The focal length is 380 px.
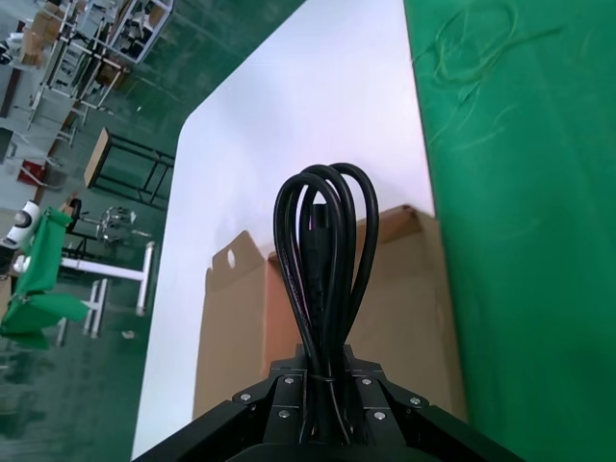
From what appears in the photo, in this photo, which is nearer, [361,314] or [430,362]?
[430,362]

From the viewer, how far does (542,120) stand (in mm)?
296

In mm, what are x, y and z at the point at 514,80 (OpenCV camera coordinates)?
(179, -127, 321)

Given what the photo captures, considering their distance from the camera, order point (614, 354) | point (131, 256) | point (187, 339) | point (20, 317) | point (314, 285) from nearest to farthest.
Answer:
1. point (314, 285)
2. point (614, 354)
3. point (187, 339)
4. point (20, 317)
5. point (131, 256)

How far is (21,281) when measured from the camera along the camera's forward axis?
1.943 meters

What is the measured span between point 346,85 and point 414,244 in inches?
9.50

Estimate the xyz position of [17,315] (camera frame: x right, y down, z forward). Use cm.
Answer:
(-156.5, 47.2, 203.0)

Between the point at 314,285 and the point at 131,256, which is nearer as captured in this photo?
the point at 314,285

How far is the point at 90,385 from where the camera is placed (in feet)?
9.147

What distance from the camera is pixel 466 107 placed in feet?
1.141

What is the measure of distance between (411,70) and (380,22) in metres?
0.101

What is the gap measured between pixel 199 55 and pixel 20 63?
2.076 metres

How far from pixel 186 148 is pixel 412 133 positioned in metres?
0.557

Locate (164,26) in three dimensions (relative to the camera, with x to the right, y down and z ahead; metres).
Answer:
(-1.384, -1.980, 3.663)

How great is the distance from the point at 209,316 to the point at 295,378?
41.2 centimetres

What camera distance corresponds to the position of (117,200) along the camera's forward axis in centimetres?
343.3

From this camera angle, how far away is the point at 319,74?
1.712 feet

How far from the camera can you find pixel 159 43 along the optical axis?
369.0 centimetres

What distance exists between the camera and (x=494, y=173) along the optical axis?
31.4 cm

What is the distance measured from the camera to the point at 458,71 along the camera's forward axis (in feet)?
1.190

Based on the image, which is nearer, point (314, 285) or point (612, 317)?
point (314, 285)

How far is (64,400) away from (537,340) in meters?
3.778

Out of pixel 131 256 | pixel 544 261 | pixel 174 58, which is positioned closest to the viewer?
pixel 544 261
